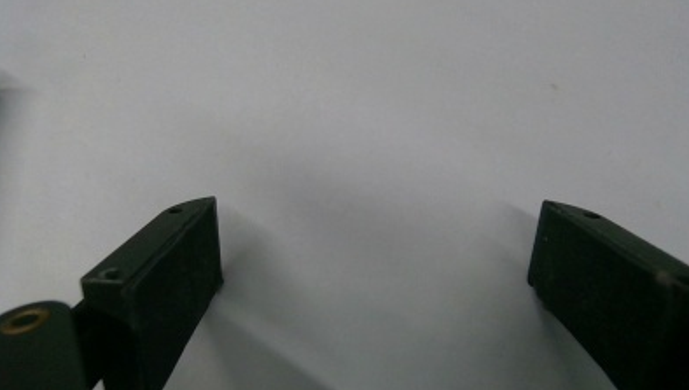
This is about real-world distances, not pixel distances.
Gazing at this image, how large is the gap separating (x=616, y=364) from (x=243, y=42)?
5.58 inches

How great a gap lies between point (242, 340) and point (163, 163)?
0.059 meters

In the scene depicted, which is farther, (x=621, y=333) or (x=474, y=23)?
(x=474, y=23)

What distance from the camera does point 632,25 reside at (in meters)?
0.149

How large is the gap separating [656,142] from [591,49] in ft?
0.140

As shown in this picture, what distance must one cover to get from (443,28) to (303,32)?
5.4 cm

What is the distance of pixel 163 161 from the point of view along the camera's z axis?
0.116 meters

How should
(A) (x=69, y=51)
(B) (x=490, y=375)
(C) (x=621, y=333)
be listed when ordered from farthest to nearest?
(A) (x=69, y=51), (B) (x=490, y=375), (C) (x=621, y=333)

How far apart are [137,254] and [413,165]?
0.081m

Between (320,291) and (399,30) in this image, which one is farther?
(399,30)

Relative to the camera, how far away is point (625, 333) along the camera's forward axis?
6.5 cm

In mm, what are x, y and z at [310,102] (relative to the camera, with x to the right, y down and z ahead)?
(-12, -31, 128)

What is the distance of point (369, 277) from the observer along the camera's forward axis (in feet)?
0.333

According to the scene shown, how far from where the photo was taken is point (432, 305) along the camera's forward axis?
0.324ft

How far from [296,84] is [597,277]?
0.337ft

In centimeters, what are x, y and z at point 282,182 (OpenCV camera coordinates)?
(-1.9, -0.4, 11.4)

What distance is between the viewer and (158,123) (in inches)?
4.83

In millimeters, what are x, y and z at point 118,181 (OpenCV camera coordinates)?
(-68, -4, 112)

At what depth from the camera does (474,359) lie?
93 millimetres

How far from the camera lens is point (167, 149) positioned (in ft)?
0.387

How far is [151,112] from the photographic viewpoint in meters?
0.125

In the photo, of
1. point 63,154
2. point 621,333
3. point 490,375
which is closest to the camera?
point 621,333
